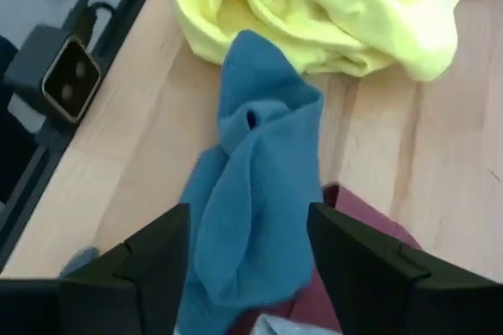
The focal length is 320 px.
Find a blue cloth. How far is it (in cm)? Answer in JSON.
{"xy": [250, 199], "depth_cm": 15.7}
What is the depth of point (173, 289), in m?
0.082
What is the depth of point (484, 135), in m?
0.227
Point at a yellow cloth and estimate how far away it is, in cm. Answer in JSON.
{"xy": [332, 24], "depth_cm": 19.6}
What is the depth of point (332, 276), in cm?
8.7
